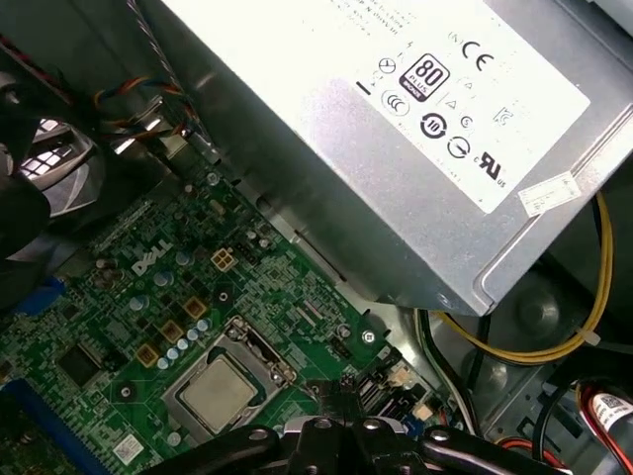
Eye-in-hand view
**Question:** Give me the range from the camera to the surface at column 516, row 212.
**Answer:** It's about 9.7 cm away.

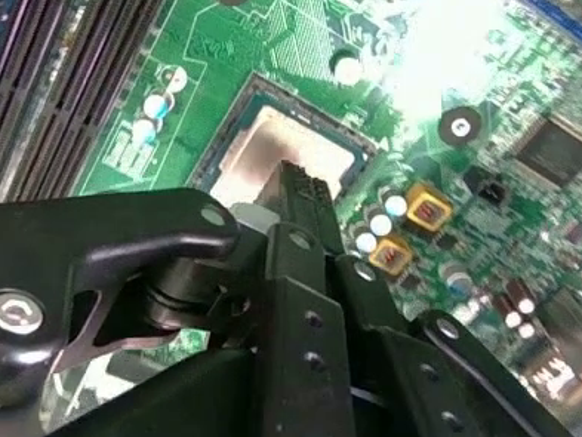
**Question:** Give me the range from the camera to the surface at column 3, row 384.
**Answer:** It's about 6.6 cm away.

